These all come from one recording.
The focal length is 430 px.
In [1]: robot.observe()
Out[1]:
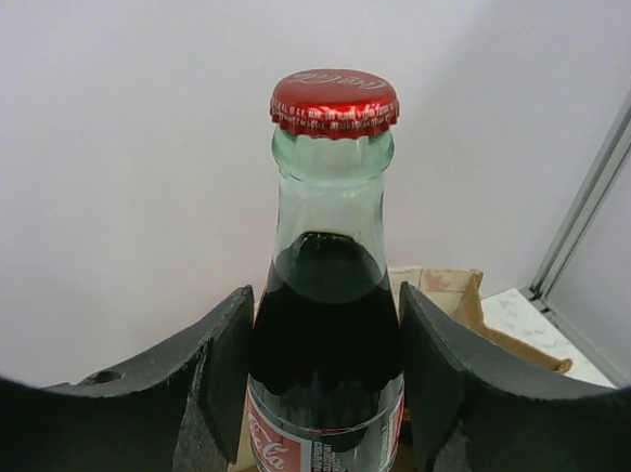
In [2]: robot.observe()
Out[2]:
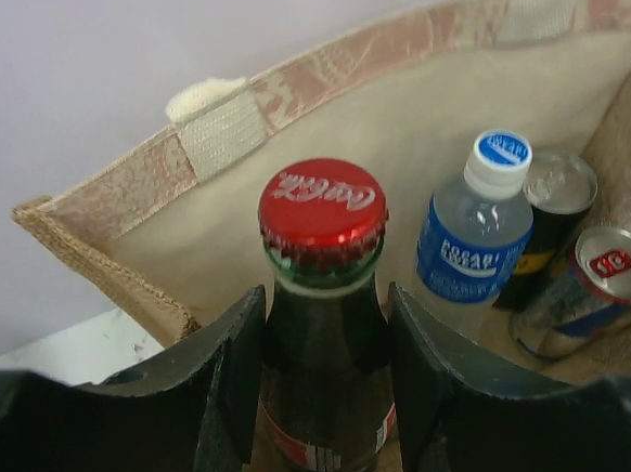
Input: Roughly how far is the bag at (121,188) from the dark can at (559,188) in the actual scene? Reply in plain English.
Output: It comes to 10 inches.
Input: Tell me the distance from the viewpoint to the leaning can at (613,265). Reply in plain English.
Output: 10 inches.
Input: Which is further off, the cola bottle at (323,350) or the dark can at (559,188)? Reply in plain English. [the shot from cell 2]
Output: The dark can, I'd say.
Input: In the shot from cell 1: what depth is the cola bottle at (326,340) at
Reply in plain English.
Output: 5 inches, roughly.
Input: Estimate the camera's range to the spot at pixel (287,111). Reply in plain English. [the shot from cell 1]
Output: It's about 4 inches away.
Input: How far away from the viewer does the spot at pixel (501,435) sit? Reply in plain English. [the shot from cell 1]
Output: The camera is 2 inches from the spot at pixel (501,435).
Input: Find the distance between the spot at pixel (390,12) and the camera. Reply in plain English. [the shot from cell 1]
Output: It's roughly 14 inches from the lens.
